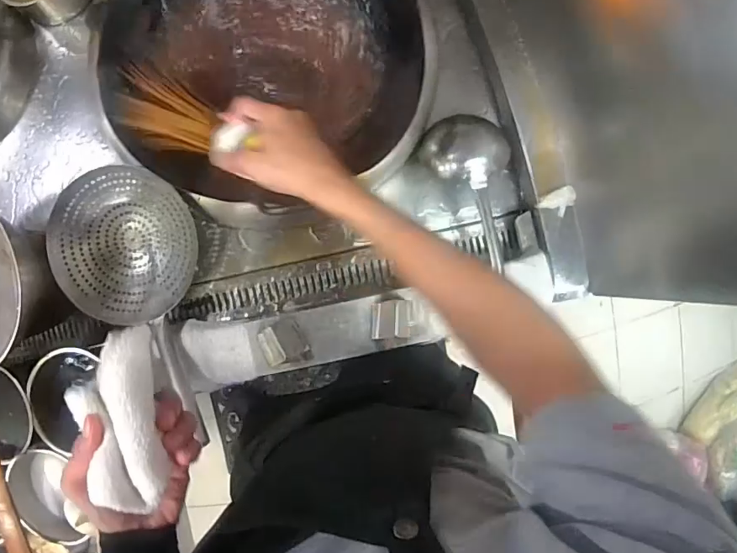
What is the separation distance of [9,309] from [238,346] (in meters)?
0.33

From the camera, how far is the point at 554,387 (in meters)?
0.40

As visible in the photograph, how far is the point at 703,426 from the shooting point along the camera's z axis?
1.53m

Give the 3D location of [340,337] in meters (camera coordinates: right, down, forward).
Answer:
(-0.038, 0.088, 0.739)

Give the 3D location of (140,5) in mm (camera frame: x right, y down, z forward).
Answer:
(-318, -399, 627)

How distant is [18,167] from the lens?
75.4 centimetres

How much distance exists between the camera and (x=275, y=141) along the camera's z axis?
48.0cm

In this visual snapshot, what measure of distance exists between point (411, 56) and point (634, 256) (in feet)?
1.55

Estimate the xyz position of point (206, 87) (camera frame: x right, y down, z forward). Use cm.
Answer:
(-22.8, -27.6, 69.1)

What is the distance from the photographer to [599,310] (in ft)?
5.41

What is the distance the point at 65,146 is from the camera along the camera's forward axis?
0.76 m

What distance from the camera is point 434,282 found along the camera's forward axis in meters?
0.45

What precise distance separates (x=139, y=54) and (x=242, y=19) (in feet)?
0.54

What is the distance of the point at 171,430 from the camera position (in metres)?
0.34

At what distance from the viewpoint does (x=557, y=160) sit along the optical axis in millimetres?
764
